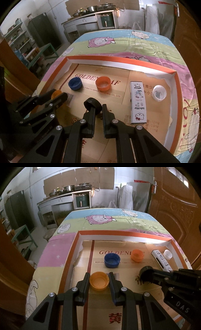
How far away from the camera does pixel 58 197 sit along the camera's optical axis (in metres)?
1.013

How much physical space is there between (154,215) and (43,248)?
1758mm

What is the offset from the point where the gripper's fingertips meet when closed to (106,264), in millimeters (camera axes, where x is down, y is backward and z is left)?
(-16, -10, -13)

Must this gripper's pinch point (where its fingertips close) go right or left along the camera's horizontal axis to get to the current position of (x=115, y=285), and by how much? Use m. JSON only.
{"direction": "right", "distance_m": 0.020}

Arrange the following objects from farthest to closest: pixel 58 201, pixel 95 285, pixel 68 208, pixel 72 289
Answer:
pixel 68 208, pixel 58 201, pixel 95 285, pixel 72 289

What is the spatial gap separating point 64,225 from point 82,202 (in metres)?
1.358

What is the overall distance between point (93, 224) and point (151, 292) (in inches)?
10.86

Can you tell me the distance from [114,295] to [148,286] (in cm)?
9.1

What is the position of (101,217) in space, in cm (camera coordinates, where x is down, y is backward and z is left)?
(-16.2, -31.0, -0.8)

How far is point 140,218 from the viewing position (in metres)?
0.324

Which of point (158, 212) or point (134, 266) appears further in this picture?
point (158, 212)

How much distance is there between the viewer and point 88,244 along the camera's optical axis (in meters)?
0.193

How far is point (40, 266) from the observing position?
0.150 meters

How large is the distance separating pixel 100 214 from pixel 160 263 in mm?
328

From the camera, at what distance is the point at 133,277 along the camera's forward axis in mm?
130

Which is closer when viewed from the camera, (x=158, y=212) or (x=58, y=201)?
(x=158, y=212)

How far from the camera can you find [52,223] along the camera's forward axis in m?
1.506

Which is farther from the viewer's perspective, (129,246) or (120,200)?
(120,200)

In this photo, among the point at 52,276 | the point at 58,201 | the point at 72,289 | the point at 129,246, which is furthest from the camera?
the point at 58,201

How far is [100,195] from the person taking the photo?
143.0 cm

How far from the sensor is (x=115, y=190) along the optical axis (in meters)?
1.330

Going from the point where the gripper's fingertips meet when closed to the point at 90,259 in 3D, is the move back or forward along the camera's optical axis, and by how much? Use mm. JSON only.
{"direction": "forward", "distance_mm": 28}

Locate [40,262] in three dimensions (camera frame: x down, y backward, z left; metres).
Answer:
(0.020, -0.159, 0.155)

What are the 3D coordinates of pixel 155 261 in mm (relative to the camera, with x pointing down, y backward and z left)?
(17, -152, -135)

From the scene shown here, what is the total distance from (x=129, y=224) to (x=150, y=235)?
11.4 centimetres

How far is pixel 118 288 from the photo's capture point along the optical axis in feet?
0.268

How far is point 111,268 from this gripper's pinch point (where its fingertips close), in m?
0.028
